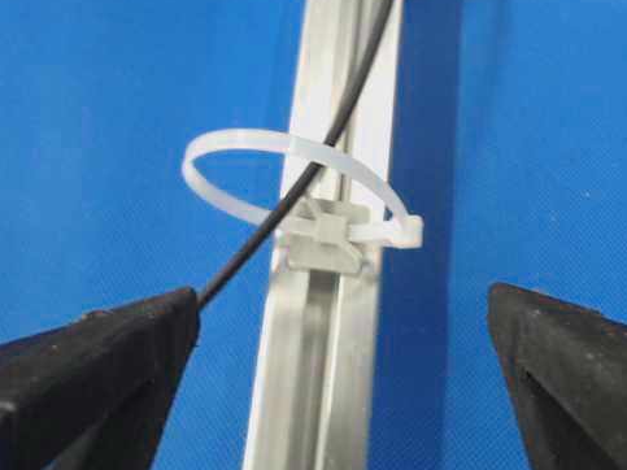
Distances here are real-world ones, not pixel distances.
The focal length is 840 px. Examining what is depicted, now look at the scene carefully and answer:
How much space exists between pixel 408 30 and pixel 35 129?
0.128 m

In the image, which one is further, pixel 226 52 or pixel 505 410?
pixel 226 52

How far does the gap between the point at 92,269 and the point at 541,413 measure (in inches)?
6.31

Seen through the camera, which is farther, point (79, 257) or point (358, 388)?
point (79, 257)

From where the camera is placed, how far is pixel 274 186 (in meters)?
0.265

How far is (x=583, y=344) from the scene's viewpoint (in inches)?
4.13

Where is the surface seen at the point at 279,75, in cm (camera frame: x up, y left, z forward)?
(5.3, 1.1, 28.4)

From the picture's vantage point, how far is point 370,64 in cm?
25.4

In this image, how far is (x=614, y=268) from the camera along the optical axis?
0.833 feet

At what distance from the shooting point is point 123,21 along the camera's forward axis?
11.51 inches

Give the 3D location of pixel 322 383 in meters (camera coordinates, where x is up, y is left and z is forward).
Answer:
(-0.039, -0.002, 0.218)

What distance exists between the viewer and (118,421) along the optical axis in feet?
0.420

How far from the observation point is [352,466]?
205 mm

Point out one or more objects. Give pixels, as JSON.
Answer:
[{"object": "white ring", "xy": [294, 187]}]

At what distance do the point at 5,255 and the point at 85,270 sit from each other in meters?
0.024

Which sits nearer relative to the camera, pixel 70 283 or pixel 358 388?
pixel 358 388

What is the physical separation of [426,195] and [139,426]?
15.2 centimetres

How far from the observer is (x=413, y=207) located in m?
0.262
